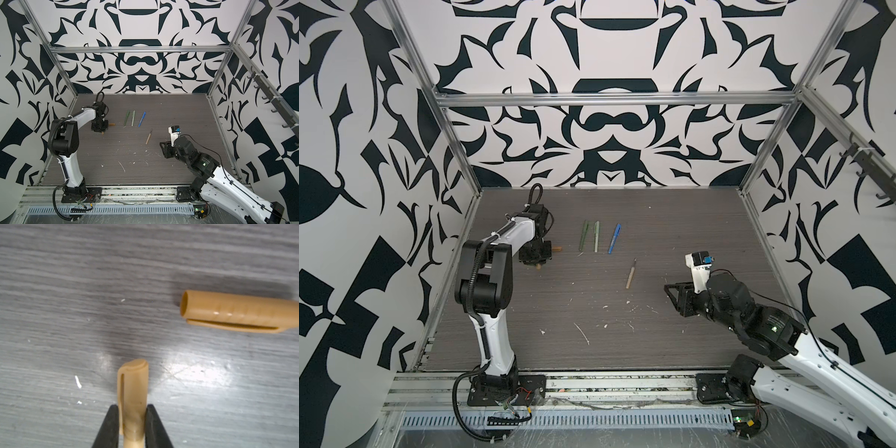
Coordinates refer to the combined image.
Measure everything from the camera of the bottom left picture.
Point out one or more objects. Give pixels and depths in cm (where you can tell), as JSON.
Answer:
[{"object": "orange-brown cap", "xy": [246, 311], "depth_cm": 7.7}, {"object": "tan pen cap", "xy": [133, 386]}]

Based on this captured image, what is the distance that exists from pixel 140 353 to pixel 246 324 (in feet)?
0.20

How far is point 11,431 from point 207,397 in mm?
160

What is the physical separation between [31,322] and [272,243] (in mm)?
132

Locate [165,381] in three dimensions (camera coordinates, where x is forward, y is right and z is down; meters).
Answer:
(0.104, 0.010, 0.028)

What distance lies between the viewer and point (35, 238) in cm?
6.6

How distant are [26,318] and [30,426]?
0.09 m

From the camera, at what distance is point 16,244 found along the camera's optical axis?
0.217 feet

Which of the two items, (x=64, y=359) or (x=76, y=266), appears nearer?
(x=76, y=266)

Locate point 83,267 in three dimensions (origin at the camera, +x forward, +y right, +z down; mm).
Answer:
(73, -34, -33)

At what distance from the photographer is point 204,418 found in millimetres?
119

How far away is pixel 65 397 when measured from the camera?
0.348 ft

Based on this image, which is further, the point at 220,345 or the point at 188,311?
the point at 220,345

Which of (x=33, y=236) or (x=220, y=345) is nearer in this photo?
(x=33, y=236)

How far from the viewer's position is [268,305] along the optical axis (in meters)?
0.08

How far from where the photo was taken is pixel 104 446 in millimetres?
65

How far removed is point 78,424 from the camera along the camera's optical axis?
0.12 metres

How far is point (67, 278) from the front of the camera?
0.244 ft
